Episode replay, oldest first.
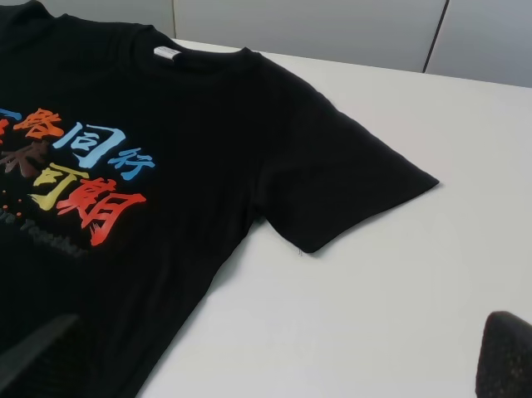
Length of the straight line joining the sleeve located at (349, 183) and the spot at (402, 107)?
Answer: 14.1 centimetres.
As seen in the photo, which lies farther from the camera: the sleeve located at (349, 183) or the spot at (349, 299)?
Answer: The sleeve located at (349, 183).
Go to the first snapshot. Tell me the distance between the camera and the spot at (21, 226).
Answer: 43.1 centimetres.
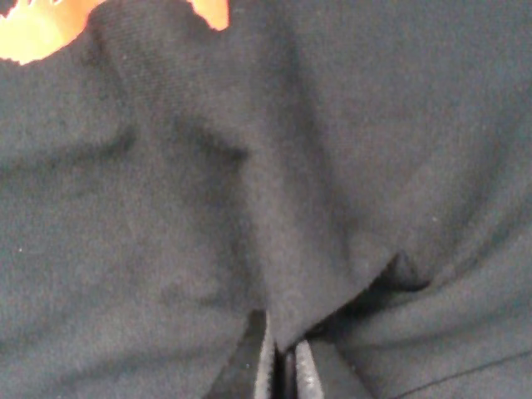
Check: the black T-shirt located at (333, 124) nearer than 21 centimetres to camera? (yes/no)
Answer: Yes.
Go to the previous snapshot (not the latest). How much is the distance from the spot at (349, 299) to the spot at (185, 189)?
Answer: 17.9 centimetres.
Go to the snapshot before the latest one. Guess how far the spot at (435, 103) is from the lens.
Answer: 58.3 centimetres.
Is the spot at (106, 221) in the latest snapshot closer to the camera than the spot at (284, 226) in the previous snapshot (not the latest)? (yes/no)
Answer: Yes.
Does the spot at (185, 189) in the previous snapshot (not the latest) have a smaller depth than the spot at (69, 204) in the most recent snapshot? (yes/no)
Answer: No.
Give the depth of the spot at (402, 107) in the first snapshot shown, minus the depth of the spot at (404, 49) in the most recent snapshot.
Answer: 43.6 centimetres.
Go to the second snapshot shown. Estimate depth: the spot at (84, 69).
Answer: 14.0 centimetres.
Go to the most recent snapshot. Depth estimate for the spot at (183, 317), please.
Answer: 13.4 centimetres.
